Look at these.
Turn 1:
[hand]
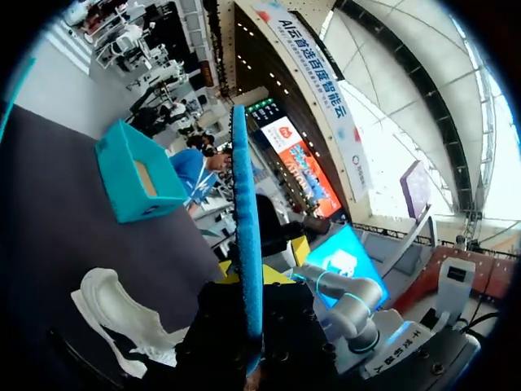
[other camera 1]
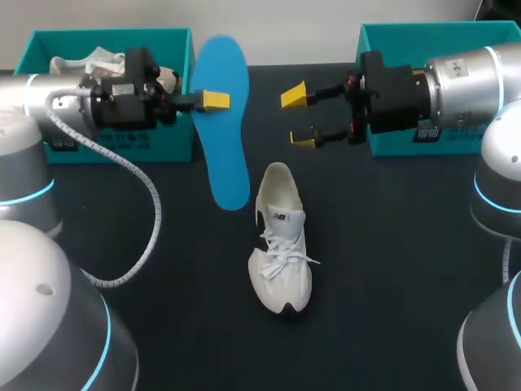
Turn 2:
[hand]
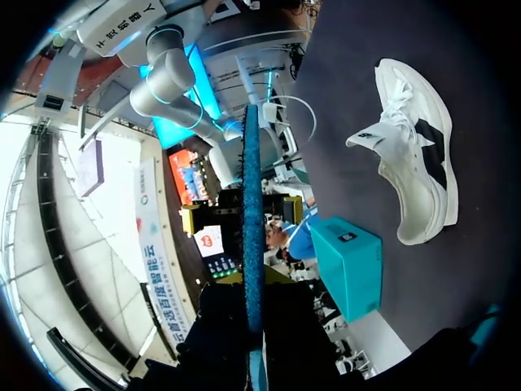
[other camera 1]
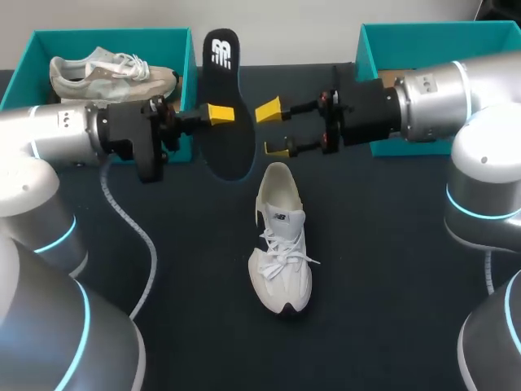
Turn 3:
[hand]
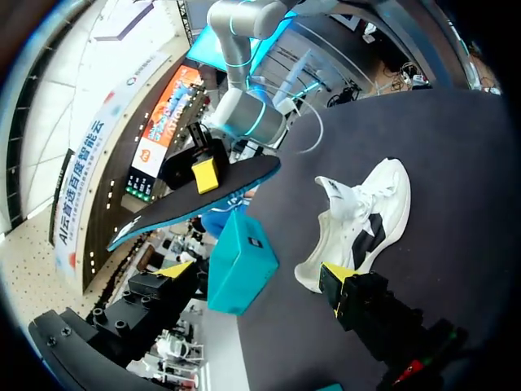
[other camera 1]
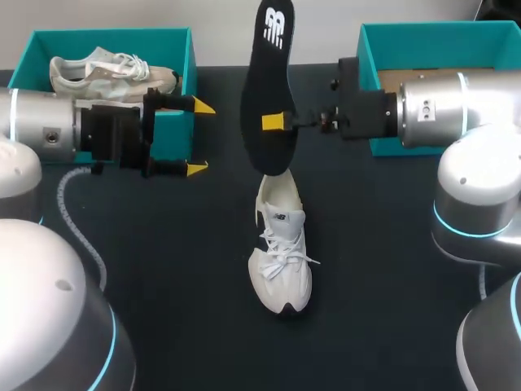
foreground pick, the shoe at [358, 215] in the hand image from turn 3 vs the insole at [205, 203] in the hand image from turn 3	The insole
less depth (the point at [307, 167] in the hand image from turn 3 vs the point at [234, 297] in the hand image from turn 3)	The point at [234, 297] in the hand image from turn 3
